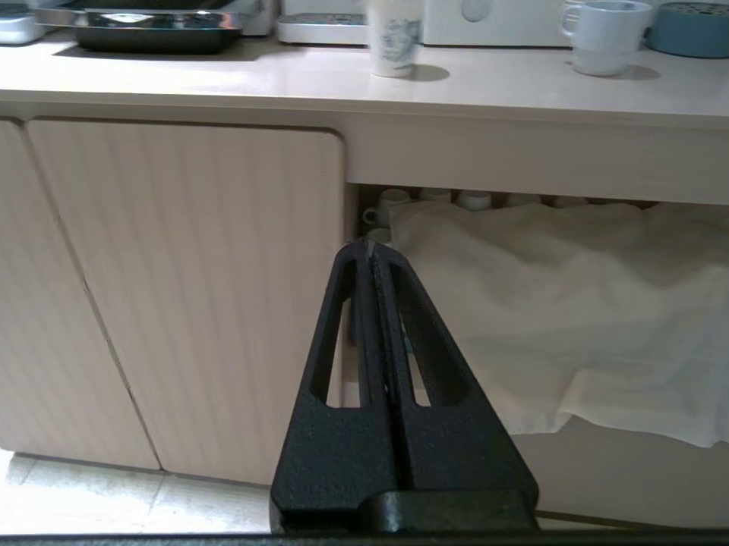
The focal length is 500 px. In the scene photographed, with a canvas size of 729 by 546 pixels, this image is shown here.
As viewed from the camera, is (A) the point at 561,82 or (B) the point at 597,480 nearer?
(A) the point at 561,82

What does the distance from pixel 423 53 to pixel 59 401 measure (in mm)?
943

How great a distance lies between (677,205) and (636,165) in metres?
0.44

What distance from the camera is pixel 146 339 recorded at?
2.707 ft

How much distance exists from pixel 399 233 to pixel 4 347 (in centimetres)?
76.5

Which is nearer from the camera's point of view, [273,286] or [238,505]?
[273,286]

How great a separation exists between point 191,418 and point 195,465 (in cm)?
17.9

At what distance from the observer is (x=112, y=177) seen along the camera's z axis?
2.090 feet

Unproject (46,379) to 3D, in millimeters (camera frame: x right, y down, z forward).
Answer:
(-621, 208, 930)

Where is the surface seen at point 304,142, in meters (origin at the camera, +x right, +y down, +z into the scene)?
(-0.071, -0.155, 0.588)

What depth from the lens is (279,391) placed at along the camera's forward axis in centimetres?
87.9

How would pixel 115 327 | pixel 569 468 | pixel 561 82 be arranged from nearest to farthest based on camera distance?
pixel 561 82 → pixel 115 327 → pixel 569 468

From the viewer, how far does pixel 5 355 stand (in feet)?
2.94

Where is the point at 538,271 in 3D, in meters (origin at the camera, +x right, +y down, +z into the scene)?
(0.286, -0.004, 0.846)

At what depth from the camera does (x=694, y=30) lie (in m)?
0.71

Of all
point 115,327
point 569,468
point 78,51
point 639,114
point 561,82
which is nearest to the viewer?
point 639,114

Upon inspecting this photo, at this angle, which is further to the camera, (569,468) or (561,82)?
(569,468)

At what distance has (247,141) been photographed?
1.946 ft

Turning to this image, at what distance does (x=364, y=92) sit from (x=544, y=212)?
1.533 ft

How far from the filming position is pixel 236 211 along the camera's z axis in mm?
654

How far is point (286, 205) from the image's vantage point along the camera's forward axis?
64.3 cm

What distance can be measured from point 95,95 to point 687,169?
69.2 cm

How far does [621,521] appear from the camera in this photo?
106.0 centimetres
